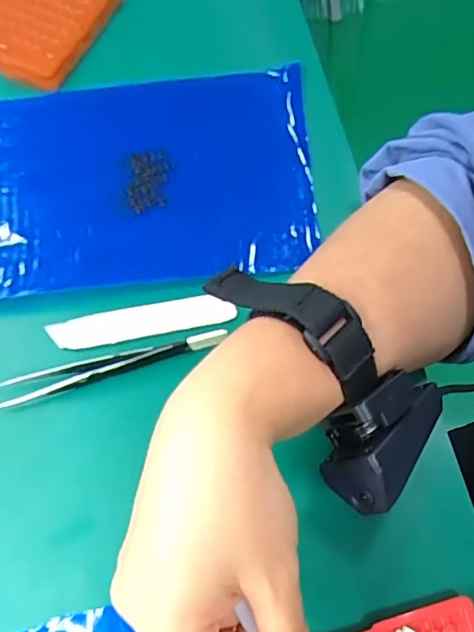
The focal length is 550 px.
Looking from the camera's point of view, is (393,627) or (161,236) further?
(161,236)

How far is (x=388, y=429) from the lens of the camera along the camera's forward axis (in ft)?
0.72

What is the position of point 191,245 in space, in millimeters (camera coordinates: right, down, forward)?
(-22, -35, 352)

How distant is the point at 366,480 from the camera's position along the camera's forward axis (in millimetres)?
212

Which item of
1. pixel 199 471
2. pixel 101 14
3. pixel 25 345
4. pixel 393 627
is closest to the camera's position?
pixel 199 471

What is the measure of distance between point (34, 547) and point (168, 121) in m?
0.26

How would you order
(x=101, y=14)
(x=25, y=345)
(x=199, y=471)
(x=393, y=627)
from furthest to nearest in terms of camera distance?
(x=101, y=14)
(x=25, y=345)
(x=393, y=627)
(x=199, y=471)

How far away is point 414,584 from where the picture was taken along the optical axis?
0.785ft

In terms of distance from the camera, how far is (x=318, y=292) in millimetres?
231

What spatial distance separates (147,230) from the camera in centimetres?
36.4

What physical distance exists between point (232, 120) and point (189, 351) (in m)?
0.15

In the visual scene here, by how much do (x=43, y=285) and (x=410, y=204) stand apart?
0.689ft

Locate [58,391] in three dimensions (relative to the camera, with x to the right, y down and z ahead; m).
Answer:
(-0.093, 0.046, 0.321)

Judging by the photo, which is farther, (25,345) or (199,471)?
(25,345)

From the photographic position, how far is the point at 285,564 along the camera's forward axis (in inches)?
7.07

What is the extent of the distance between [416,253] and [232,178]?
0.511ft

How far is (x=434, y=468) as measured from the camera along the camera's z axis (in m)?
0.27

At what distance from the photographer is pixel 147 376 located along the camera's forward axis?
318 millimetres

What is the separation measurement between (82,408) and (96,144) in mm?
171

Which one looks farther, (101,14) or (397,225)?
(101,14)

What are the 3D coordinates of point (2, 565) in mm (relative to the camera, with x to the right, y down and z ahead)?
(-116, 128, 284)

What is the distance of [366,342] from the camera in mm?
229

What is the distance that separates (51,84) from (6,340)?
0.581 feet
